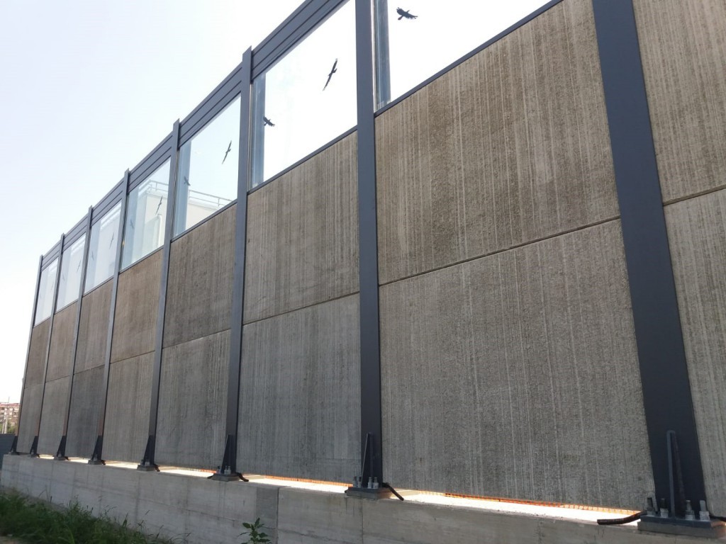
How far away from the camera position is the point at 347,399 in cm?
763

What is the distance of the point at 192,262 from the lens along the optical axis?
12.1m

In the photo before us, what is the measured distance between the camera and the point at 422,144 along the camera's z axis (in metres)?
7.29

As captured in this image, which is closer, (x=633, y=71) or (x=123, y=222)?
(x=633, y=71)

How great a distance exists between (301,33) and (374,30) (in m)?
1.98

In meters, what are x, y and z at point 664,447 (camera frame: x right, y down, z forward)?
(2.34, 1.36, 4.63)

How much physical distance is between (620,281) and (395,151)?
3.51 meters

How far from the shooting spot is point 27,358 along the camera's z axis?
957 inches

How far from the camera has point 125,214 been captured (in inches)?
650

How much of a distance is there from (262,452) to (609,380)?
18.4 ft

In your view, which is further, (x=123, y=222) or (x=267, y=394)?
(x=123, y=222)

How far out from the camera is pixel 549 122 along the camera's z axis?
5.96 metres

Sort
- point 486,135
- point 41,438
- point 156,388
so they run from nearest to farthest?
point 486,135 < point 156,388 < point 41,438

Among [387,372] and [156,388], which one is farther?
[156,388]

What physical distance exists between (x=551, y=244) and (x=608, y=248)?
1.90ft

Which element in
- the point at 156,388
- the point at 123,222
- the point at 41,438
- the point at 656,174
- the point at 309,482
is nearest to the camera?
the point at 656,174

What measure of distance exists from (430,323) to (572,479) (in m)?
2.22

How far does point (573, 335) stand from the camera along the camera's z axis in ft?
17.6

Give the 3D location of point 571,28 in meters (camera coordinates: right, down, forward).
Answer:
(2.07, -2.41, 5.91)

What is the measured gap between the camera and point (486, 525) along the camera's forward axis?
5453mm

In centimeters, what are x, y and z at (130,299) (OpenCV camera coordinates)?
(-582, 68, 1489)

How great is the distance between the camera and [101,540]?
960 centimetres

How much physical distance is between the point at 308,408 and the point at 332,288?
1.68 metres
